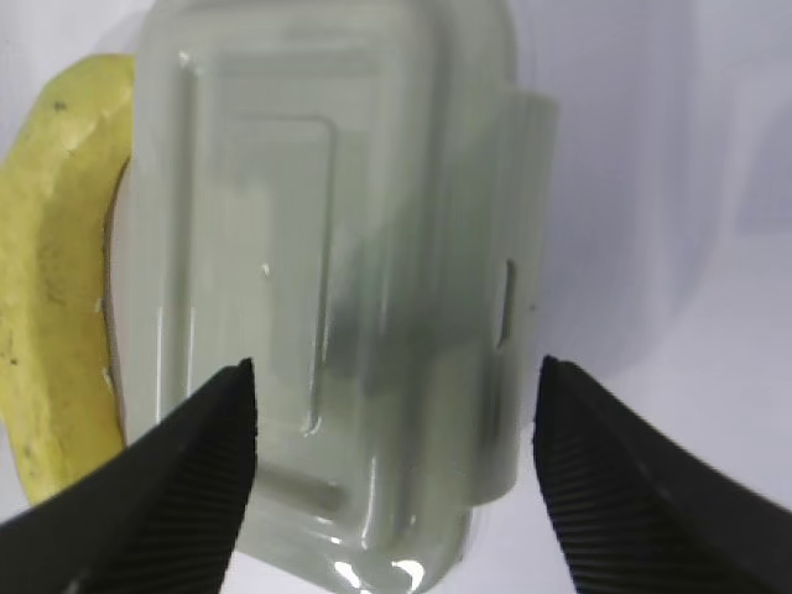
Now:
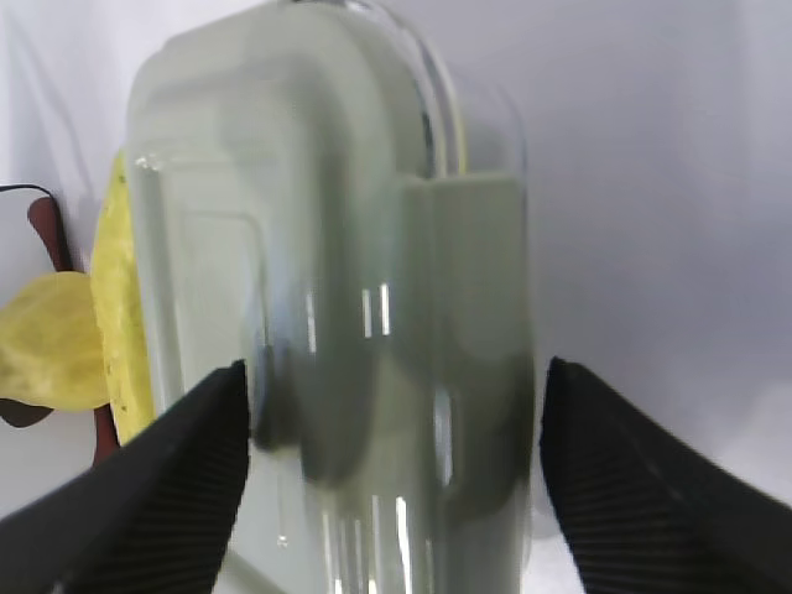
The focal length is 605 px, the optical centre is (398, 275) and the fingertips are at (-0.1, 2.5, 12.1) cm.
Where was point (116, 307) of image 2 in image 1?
[21, 247]
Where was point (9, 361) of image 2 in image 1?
out of view
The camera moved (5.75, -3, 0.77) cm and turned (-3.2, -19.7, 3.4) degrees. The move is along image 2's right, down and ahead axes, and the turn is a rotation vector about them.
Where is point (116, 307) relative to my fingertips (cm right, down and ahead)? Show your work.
In image 1: (21, 247)
Lens distortion: small
Without the rotation = (21, 247) rotated by (3.2, 19.7, -3.4) degrees = (264, 233)
Shift in x = 264 − 116 = 148 px
Pixels from centre = 264 − 398 = -134 px
Depth = (focal length × move right − pixels from centre × move ahead) ÷ shift = (605 × 5.75 − (-134) × 0.77) ÷ 148 = (3478.75 − (-103.18)) ÷ 148 = 3581.93 ÷ 148 = 24.2 cm
Right of the camera = (x − centre x) × depth ÷ focal length = (116 − 398) × 24.2 ÷ 605 = -11.3 cm
Down from the camera = (y − centre y) × depth ÷ focal length = (307 − 275) × 24.2 ÷ 605 = 1.3 cm
From the fingertips = (right, down, depth) − fingertips = (-11.3, 1.3, 24.2) − (-0.1, 2.5, 12.1) = (-11.2, -1.2, 12.1) cm
Would the fingertips close on that exact spot? no
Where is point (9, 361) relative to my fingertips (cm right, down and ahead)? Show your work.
In image 1: out of view, so can't triangulate
Depth by eye ≈ 28.1 cm
Right of the camera ≈ -17.9 cm
Down from the camera ≈ 4.0 cm
From the fingertips = (right, down, depth) − fingertips = (-17.9, 4.0, 28.1) − (-0.1, 2.5, 12.1) = (-17.8, 1.5, 16.0) cm
Would the fingertips close on that exact spot? no
